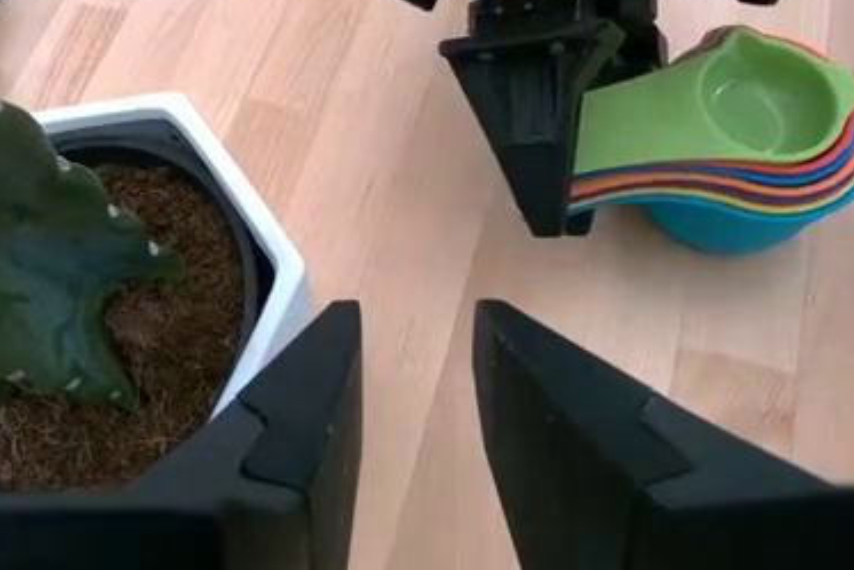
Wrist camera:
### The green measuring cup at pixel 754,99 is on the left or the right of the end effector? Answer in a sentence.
Compared with the jaws, the green measuring cup at pixel 754,99 is off to the right.

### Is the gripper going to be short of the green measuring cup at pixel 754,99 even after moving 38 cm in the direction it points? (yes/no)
No.

